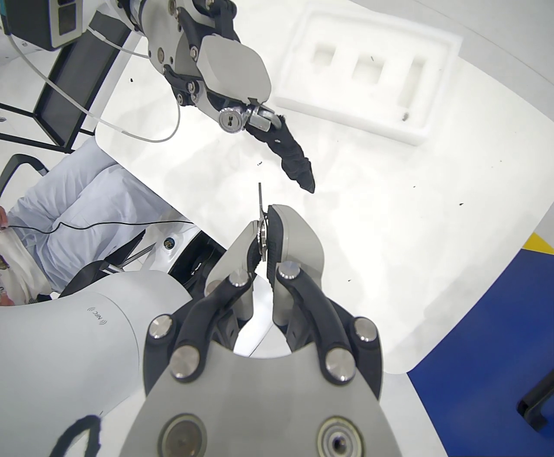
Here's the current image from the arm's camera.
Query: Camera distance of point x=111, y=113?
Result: 55.1cm
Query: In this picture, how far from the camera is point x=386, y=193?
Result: 41.2cm
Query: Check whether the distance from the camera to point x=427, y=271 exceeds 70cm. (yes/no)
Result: no
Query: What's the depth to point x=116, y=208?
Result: 66.1cm
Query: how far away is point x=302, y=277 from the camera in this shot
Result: 8.4cm
